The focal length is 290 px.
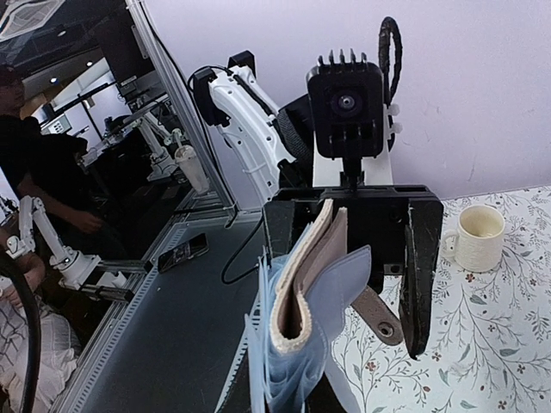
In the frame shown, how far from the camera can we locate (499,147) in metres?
0.56

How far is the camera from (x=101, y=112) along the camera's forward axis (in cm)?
329.2

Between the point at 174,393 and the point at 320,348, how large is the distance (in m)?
0.54

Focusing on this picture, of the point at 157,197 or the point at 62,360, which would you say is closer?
the point at 62,360

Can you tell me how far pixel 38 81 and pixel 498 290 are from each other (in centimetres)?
519.5

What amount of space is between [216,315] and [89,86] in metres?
4.53

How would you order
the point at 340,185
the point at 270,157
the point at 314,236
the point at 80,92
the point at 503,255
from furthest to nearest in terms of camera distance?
the point at 80,92 → the point at 503,255 → the point at 270,157 → the point at 340,185 → the point at 314,236

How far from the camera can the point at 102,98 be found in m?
3.31

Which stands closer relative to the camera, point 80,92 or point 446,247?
point 446,247

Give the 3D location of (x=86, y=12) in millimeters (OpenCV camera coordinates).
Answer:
(-2939, -2979, 3188)

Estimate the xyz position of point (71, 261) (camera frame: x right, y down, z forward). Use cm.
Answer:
(-69.7, 19.0, 81.6)

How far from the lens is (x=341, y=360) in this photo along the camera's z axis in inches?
16.37

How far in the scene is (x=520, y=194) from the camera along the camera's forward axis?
0.53 meters

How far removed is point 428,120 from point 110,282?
98.9cm

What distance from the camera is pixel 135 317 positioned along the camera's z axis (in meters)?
0.65

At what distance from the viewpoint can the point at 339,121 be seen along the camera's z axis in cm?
14.2

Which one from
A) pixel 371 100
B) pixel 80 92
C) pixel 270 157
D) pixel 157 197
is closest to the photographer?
pixel 371 100

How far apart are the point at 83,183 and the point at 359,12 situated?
3.16 meters

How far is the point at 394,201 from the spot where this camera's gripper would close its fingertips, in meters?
0.10

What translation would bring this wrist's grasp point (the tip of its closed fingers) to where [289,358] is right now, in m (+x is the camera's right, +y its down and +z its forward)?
(0.001, -0.020, -0.037)

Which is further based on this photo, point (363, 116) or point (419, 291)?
point (363, 116)

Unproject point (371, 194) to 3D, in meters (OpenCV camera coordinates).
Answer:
(0.054, -0.006, 0.163)

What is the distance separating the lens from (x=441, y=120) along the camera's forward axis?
571 millimetres

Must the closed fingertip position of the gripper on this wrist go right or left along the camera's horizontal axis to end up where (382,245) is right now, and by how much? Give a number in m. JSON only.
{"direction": "right", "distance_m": 0.062}

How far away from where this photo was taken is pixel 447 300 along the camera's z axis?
42.4cm

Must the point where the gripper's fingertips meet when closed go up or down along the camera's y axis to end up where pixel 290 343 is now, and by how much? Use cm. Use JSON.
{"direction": "up", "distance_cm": 2.3}

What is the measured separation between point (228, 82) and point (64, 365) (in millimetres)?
762
